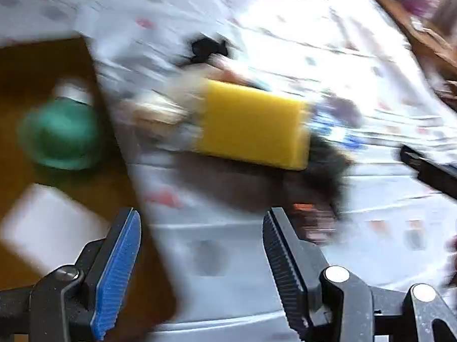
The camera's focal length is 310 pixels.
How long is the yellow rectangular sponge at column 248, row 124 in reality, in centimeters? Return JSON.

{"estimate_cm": 10.5}

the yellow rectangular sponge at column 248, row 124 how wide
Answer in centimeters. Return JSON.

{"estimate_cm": 6.9}

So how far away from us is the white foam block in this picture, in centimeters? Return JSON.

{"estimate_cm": 20.0}

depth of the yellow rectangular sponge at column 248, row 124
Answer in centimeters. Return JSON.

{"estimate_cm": 28.5}

